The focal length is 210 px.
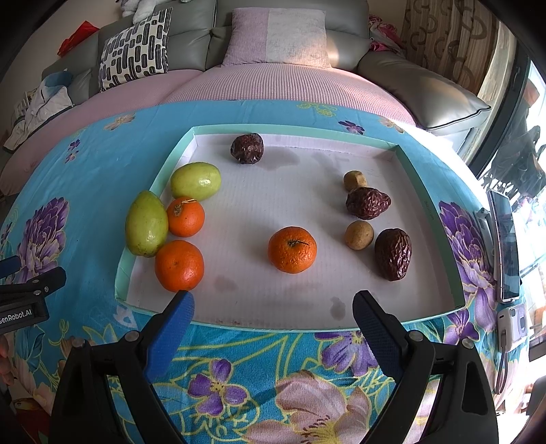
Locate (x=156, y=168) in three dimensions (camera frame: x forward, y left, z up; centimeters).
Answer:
(23.5, 15.1, 8.7)

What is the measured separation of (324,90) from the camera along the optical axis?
1.380 feet

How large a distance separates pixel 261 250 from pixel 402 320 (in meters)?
0.139

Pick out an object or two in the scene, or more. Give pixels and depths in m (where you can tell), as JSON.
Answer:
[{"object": "green apple", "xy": [195, 181], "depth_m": 0.176}, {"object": "pink-covered sofa", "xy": [273, 85], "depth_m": 0.420}, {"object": "green mango", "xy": [146, 228], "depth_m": 0.131}, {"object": "phone", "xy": [507, 246]}, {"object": "shallow teal-rimmed white tray", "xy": [428, 211], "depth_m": 0.186}]

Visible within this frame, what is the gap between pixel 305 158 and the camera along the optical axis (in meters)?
0.246

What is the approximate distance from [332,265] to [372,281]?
3.9 centimetres

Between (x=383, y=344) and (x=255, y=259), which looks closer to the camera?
(x=383, y=344)

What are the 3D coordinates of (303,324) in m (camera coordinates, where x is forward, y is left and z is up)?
(0.144, -0.023, -0.066)

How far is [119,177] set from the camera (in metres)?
0.227

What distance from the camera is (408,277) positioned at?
16.5 centimetres

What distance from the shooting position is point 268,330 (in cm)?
11.8

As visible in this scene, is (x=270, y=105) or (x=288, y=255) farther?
(x=270, y=105)

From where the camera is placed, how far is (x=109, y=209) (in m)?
0.195

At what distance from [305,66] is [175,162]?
64.5cm

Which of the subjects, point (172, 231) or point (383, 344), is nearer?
point (383, 344)

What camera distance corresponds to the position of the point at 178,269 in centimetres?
13.2

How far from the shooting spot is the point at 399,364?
0.184 ft

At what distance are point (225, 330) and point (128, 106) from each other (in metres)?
0.652
